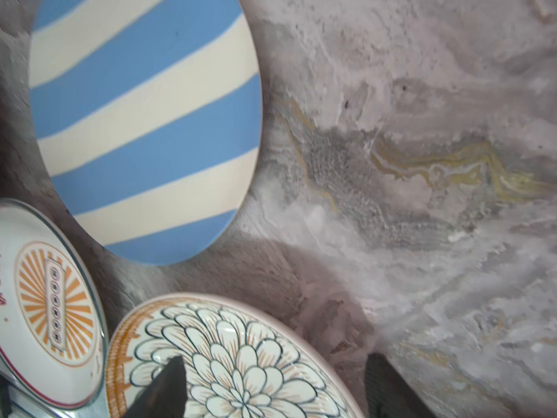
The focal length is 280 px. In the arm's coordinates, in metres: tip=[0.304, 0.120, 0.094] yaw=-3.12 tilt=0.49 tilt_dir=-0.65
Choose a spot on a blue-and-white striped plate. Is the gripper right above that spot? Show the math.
Blue-and-white striped plate: at (145, 82)
Spot straight below the gripper: (323, 276)
Offset right in the image ≈ -0.125 m
Offset up in the image ≈ 0.117 m
Image right, in the arm's axes = (cos(yaw), sin(yaw)) = (cos(-3.12), sin(-3.12)) = (-1.000, -0.022)
Image up, in the arm's axes = (-sin(yaw), cos(yaw)) = (0.022, -1.000)
Move = offset right × image right + offset up × image up = -0.125 × (-1.000, -0.022) + 0.117 × (0.022, -1.000) = (0.128, -0.114) m
Target = tip + move = (0.304, 0.120) + (0.128, -0.114) = (0.432, 0.006) m
Distance to move = √(0.128² + (-0.114)²) = 0.171 m
Lined up (within 0.02 m)? 0.171 ≥ 0.02, so no
